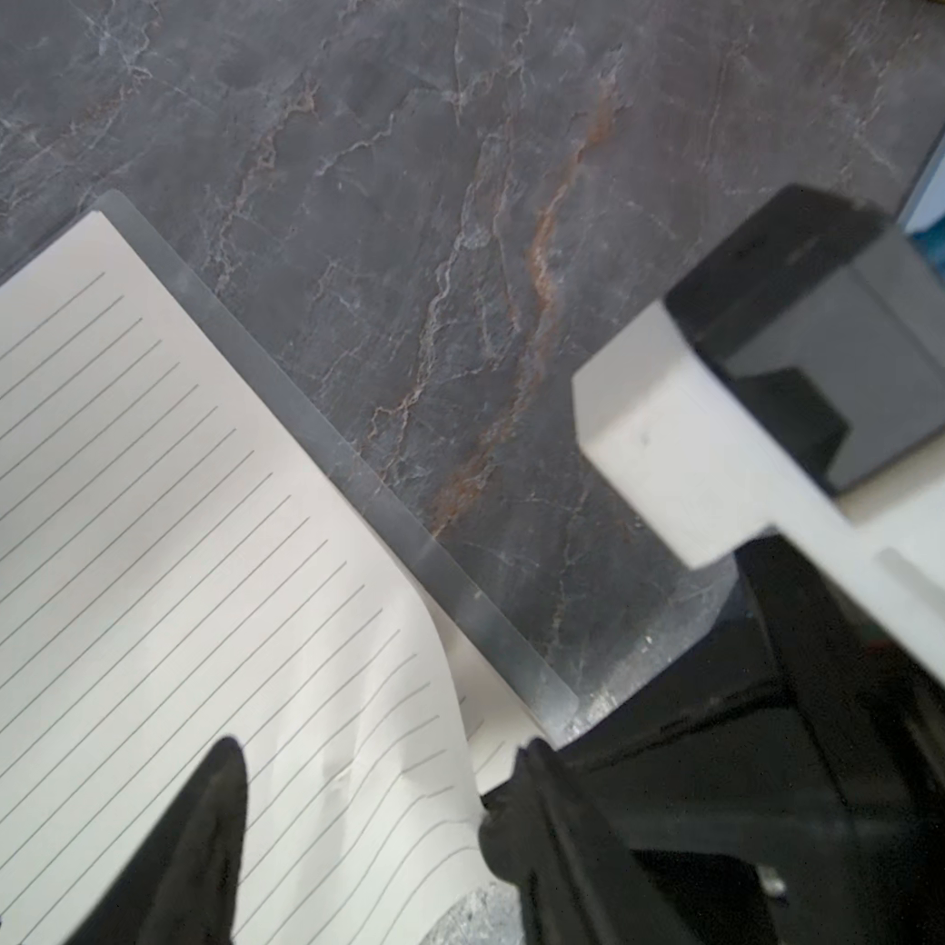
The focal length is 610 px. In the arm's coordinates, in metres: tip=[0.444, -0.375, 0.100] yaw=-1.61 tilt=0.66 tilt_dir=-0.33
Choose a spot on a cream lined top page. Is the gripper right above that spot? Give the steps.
Cream lined top page: at (47, 575)
Spot straight below the gripper: (318, 644)
Error right in the image ≈ -0.075 m
Error up in the image ≈ 0.020 m
Image right, in the arm's axes = (cos(yaw), sin(yaw)) = (cos(-1.61), sin(-1.61)) = (-0.039, -0.999)
Image up, in the arm's axes = (-sin(yaw), cos(yaw)) = (0.999, -0.039)
Move = error right · image right + error up · image up = -0.075 · (-0.039, -0.999) + 0.020 · (0.999, -0.039) = (0.023, 0.074) m
Goal = tip + move = (0.444, -0.375) + (0.023, 0.074) = (0.467, -0.301) m
Length of the move = √(0.023² + 0.074²) = 0.077 m
Lined up (within 0.02 m)? 0.077 ≥ 0.02, so no
